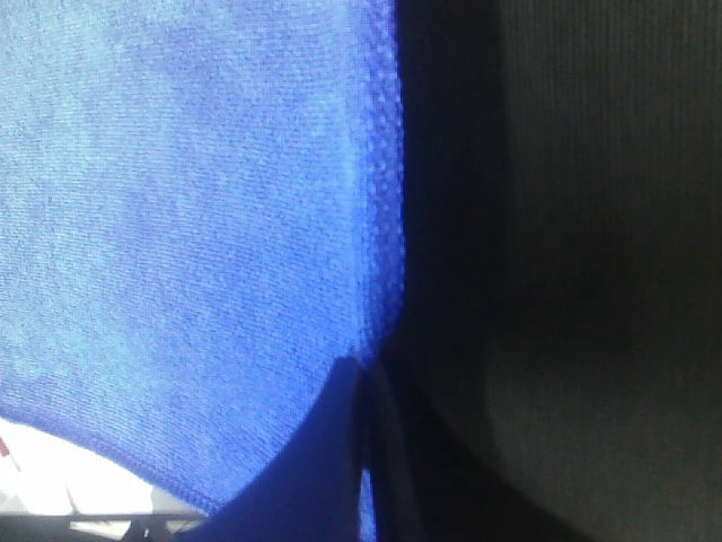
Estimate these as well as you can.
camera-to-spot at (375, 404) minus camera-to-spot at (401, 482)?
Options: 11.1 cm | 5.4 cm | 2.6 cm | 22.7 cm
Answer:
2.6 cm
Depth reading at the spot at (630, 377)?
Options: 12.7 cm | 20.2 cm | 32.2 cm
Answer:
12.7 cm
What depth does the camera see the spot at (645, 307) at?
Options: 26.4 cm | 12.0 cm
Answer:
12.0 cm
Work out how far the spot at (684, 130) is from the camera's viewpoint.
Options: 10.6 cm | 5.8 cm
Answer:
10.6 cm
